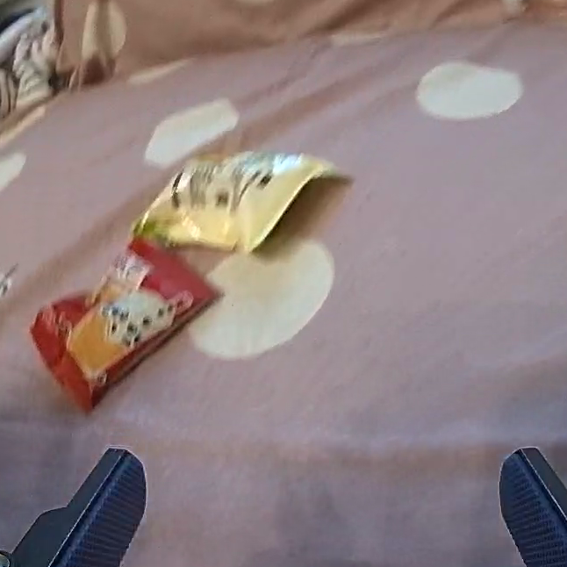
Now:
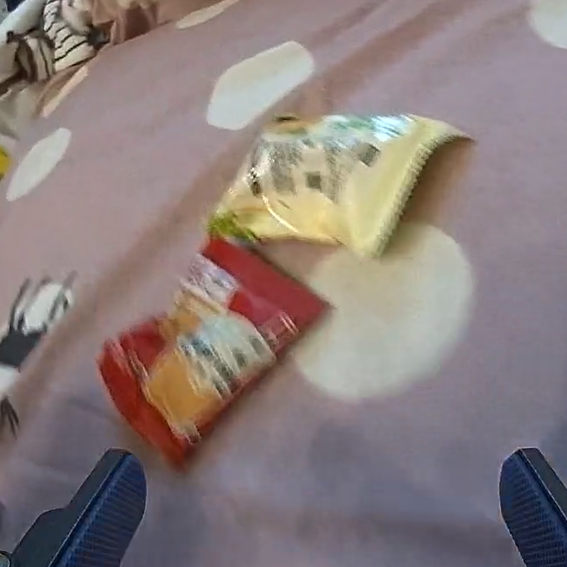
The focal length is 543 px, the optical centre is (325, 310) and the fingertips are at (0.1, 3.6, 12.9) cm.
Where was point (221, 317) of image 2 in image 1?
[136, 292]
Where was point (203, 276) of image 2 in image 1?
[125, 264]
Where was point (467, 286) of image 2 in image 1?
[331, 280]
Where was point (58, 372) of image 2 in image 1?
out of view
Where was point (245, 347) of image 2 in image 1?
[152, 314]
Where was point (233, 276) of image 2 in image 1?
[149, 264]
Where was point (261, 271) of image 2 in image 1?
[171, 264]
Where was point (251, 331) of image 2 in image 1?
[158, 304]
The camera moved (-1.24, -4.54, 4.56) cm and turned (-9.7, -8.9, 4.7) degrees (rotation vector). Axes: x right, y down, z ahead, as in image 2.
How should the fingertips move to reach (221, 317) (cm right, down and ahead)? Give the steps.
Match in image 1: (136, 292)
Lens distortion: small
Corrected for the turn = (136, 292) rotated by (9.7, 8.9, -4.7) degrees = (220, 213)
Disparity in y = 213 − 317 = -104 px
Pixels from centre = 213 − 310 = -97 px
Depth = (focal length × move down − pixels from centre × move ahead) / disparity = (543 × (-4.54) − (-97) × 4.56) / (-104) = (-2465.22 − (-442.32)) / (-104) = -2022.9 / (-104) = 19.5 cm
Right of the camera = (x − centre x) × depth / focal length = (221 − 325) × 19.5 / 543 = -3.7 cm
Down from the camera = (y − centre y) × depth / focal length = (317 − 310) × 19.5 / 543 = 0.3 cm
From the fingertips = (right, down, depth) − fingertips = (-3.7, 0.3, 19.5) − (0.1, 3.6, 12.9) = (-3.8, -3.3, 6.6) cm
Would closing now pinch that exact spot? no
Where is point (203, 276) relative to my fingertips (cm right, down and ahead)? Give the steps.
Match in image 1: (125, 264)
Lens distortion: small
Corrected for the turn = (125, 264) rotated by (9.7, 8.9, -4.7) degrees = (206, 186)
Disparity in y = 186 − 276 = -90 px
Pixels from centre = 186 − 310 = -124 px
Depth = (focal length × move down − pixels from centre × move ahead) / disparity = (543 × (-4.54) − (-124) × 4.56) / (-90) = (-2465.22 − (-565.44)) / (-90) = -1899.78 / (-90) = 21.1 cm
Right of the camera = (x − centre x) × depth / focal length = (203 − 325) × 21.1 / 543 = -4.7 cm
Down from the camera = (y − centre y) × depth / focal length = (276 − 310) × 21.1 / 543 = -1.3 cm
From the fingertips = (right, down, depth) − fingertips = (-4.7, -1.3, 21.1) − (0.1, 3.6, 12.9) = (-4.8, -4.9, 8.2) cm
Would closing now pinch that exact spot? no
